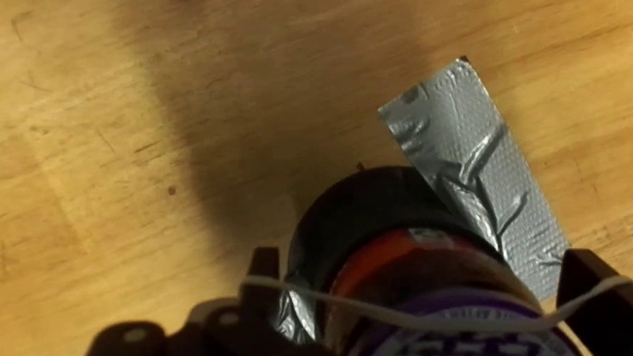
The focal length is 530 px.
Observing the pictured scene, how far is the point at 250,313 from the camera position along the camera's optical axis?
11.2cm

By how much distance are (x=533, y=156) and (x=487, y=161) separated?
0.023 m

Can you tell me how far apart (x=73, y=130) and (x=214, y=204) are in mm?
75

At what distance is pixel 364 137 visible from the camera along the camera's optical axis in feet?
0.825

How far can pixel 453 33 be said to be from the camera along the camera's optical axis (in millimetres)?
244

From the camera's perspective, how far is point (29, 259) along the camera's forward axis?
0.866 ft

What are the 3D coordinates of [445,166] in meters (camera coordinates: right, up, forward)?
(0.061, 0.005, 0.248)

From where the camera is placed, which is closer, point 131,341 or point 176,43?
point 131,341

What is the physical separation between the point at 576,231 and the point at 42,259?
26.5 cm

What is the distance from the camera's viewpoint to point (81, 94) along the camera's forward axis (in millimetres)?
250

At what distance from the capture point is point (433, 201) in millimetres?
232

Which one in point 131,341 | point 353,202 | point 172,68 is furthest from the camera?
point 172,68

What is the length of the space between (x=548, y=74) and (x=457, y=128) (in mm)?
49

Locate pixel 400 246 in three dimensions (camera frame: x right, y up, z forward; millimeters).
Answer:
(28, -23, 174)

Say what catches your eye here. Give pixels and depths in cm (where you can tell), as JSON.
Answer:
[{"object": "thin pale band", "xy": [412, 321]}, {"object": "brown jar", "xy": [435, 277], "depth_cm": 15.0}, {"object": "orange-red strip", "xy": [379, 252], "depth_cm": 17.6}]

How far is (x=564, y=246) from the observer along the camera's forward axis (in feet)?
0.846

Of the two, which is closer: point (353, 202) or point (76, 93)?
point (353, 202)

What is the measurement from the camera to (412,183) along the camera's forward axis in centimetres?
23.7
